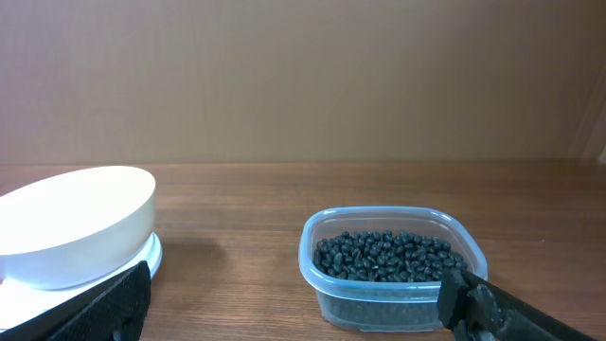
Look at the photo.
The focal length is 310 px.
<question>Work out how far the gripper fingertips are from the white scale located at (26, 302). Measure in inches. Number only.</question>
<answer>13.1</answer>
